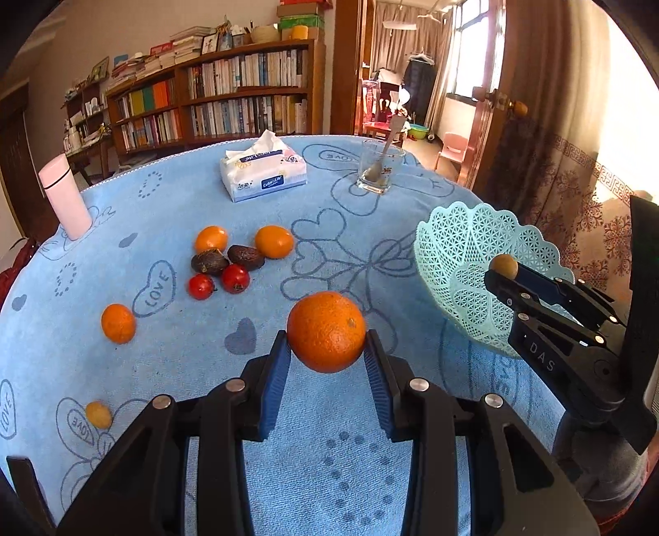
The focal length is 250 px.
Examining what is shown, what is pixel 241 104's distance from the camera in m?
1.107

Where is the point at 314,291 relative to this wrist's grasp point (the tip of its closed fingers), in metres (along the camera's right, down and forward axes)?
(-0.012, -0.015, 0.123)

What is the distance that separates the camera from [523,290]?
0.134 m

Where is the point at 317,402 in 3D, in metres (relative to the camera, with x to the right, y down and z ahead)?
(-0.007, 0.101, 0.179)

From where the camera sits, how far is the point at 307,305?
0.111m

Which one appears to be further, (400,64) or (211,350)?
(400,64)

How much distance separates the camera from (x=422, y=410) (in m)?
0.063

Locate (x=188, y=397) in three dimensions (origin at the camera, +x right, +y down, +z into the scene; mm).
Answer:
(-114, 104, 168)

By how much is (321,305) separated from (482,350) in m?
0.196

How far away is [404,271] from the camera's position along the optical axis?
280 millimetres

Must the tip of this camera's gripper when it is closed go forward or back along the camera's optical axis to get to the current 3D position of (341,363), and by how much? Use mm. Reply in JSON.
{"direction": "back", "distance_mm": 26}

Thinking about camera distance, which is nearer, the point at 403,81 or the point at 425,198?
the point at 425,198

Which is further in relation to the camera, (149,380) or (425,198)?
(425,198)

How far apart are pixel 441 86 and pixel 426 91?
0.297 meters

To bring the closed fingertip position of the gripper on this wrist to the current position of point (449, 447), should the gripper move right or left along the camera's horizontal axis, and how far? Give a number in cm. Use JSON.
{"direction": "right", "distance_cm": 3.1}

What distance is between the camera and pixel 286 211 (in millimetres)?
339

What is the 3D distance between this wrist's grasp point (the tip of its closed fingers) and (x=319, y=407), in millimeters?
83

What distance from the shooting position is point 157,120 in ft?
3.911

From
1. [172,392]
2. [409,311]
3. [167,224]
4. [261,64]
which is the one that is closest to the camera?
[172,392]

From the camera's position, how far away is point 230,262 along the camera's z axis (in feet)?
0.898

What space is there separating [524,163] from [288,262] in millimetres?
1060

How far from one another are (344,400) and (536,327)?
0.145m

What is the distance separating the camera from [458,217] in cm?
28.5

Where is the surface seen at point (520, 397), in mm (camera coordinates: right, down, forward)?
(187, 121, 168)

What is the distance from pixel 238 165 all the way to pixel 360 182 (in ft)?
0.651

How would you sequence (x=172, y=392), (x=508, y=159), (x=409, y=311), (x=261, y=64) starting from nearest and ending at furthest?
(x=172, y=392) < (x=409, y=311) < (x=508, y=159) < (x=261, y=64)

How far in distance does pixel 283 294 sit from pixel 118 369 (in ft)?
0.629
